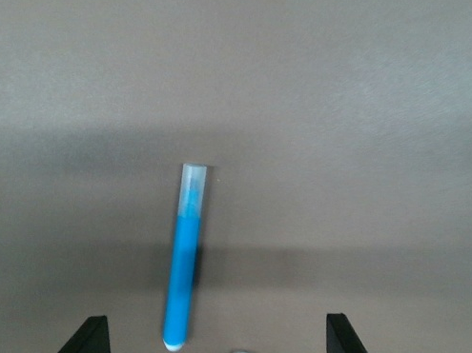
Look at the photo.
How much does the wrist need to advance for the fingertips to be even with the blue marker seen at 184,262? 3.1 in along the approach axis.
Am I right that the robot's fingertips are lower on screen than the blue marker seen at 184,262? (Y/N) Y.
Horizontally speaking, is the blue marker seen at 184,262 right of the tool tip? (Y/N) N
